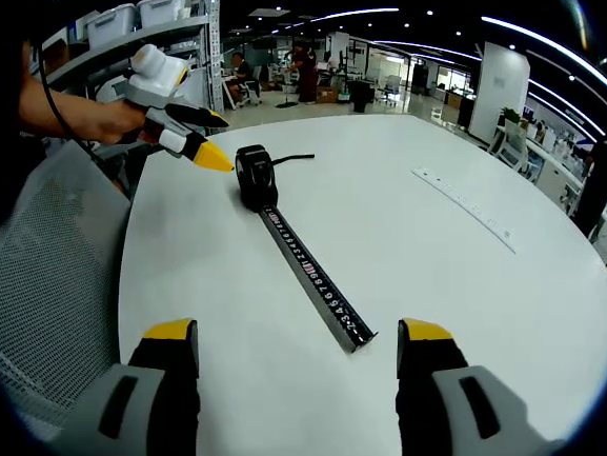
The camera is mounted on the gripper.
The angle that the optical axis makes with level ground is 43 deg.
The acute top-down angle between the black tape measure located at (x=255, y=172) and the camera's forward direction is 33 deg.
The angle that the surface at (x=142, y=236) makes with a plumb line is 90 deg.
